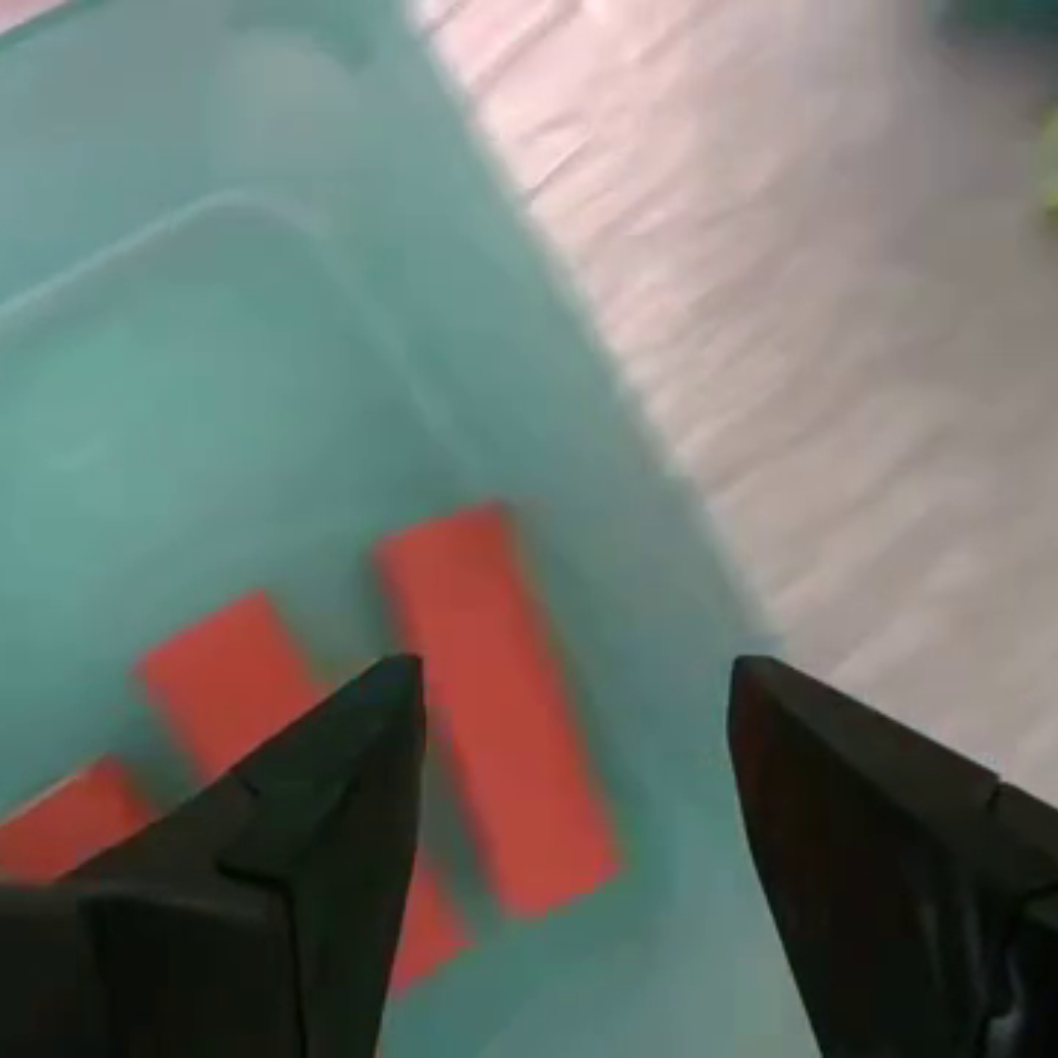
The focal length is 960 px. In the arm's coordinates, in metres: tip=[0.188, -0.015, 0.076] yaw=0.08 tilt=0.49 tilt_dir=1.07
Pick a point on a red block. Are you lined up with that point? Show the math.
Red block: at (456, 583)
Going straight down, the gripper lands at: (399, 659)
Error right in the picture ≈ 0.004 m
Error up in the picture ≈ 0.015 m
Picture right, in the arm's axes = (cos(yaw), sin(yaw)) = (cos(0.08), sin(0.08)) = (0.997, 0.080)
Picture up, in the arm's axes = (-sin(yaw), cos(yaw)) = (-0.080, 0.997)
Move = error right × picture right + error up × picture up = 0.004 × (0.997, 0.080) + 0.015 × (-0.080, 0.997) = (0.003, 0.015) m
New position = tip + move = (0.188, -0.015) + (0.003, 0.015) = (0.191, 0.000) m
Distance to move = √(0.003² + 0.015²) = 0.015 m
Lined up (within 0.02 m)? 0.015 < 0.02, so yes
